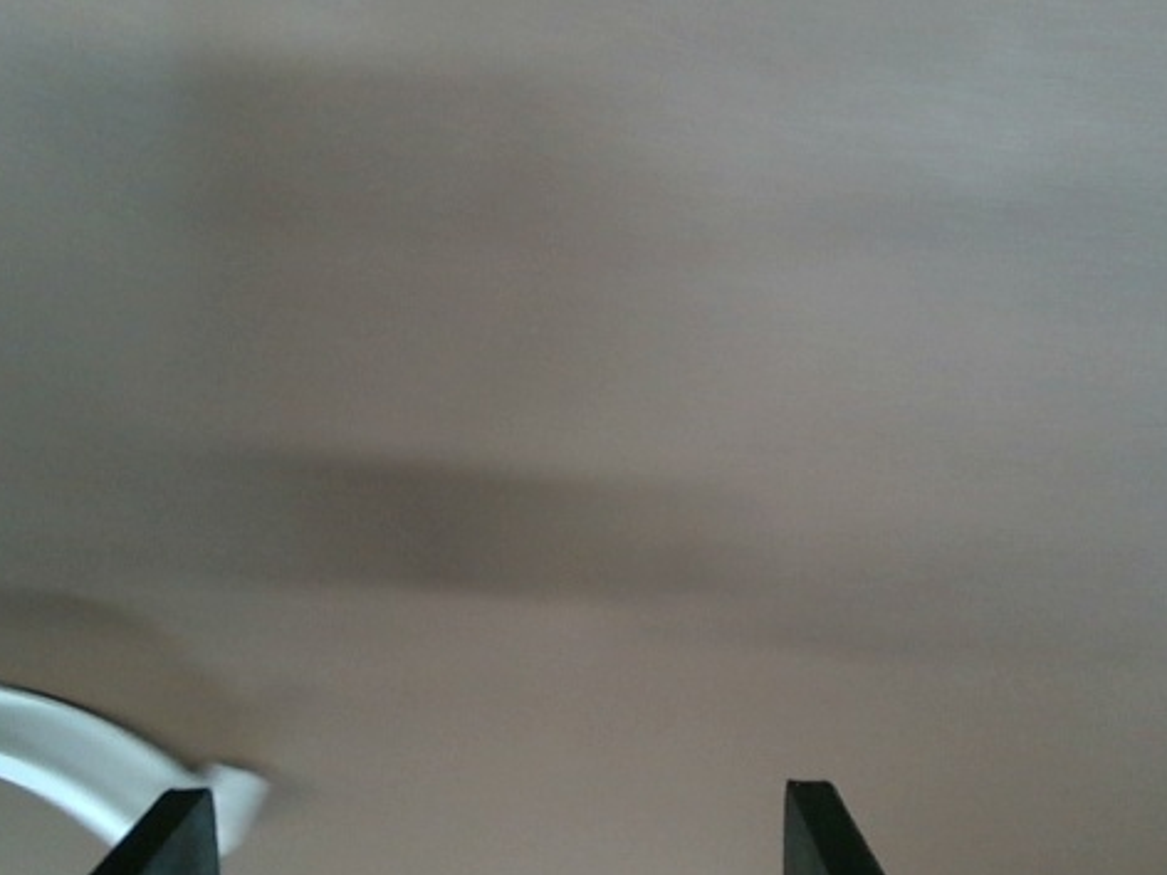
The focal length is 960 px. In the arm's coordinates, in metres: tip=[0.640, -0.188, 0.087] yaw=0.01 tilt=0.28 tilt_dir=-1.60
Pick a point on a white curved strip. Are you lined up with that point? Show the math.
White curved strip: pixel (95, 769)
Where the gripper would land: (530, 543)
Gap right in the picture ≈ -0.122 m
Gap up in the picture ≈ -0.059 m
Picture right, in the arm's axes = (cos(yaw), sin(yaw)) = (cos(0.01), sin(0.01)) = (1.000, 0.010)
Picture up, in the arm's axes = (-sin(yaw), cos(yaw)) = (-0.010, 1.000)
Move = gap right * picture right + gap up * picture up = -0.122 * (1.000, 0.010) + (-0.059) * (-0.010, 1.000) = (-0.121, -0.060) m
Goal = tip + move = (0.640, -0.188) + (-0.121, -0.060) = (0.519, -0.248) m
Distance to move = sqrt((-0.121)^2 + (-0.060)^2) = 0.135 m
Lined up (within 0.02 m)? 0.135 >= 0.02, so no
